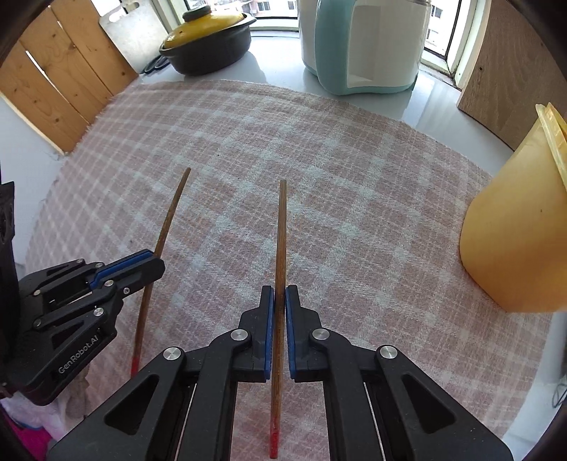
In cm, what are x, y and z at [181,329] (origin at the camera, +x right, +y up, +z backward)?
(-8.3, -7.9, -15.9)

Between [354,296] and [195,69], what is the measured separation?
0.393 m

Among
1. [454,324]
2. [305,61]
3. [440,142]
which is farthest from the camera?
[305,61]

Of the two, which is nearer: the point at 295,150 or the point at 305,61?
the point at 295,150

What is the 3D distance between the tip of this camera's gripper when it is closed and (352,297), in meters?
0.058

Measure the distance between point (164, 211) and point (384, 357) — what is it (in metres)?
0.214

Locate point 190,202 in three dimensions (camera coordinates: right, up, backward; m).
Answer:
(-0.085, 0.032, -0.195)

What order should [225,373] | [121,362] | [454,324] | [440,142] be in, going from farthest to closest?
1. [440,142]
2. [121,362]
3. [454,324]
4. [225,373]

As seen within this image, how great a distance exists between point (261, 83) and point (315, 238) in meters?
0.223

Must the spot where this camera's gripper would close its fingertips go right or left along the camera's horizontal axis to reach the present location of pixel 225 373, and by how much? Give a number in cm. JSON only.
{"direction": "left", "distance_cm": 1.8}

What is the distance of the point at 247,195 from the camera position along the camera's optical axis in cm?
18.8

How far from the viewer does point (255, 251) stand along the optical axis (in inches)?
6.74

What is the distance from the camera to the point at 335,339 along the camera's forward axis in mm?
75

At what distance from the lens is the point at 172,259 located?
180 mm

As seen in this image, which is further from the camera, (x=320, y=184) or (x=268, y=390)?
(x=320, y=184)

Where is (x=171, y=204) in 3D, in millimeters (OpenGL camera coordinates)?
(-105, 30, -193)

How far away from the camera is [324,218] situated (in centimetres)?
17.2

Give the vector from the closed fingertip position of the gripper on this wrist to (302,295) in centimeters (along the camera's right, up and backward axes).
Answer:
(1.6, -0.8, -2.7)

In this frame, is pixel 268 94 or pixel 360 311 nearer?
pixel 360 311

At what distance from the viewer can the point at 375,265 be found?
15.5 centimetres

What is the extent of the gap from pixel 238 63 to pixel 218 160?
0.225 m

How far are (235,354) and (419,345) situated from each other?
0.145 metres

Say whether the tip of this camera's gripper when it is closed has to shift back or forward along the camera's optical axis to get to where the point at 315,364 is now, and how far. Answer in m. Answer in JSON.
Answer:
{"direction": "back", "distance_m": 0.062}

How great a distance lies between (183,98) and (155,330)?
0.309m

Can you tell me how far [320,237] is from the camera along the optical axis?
168 millimetres

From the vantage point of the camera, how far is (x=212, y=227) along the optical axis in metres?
0.183

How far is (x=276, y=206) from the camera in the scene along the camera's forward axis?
0.593 ft
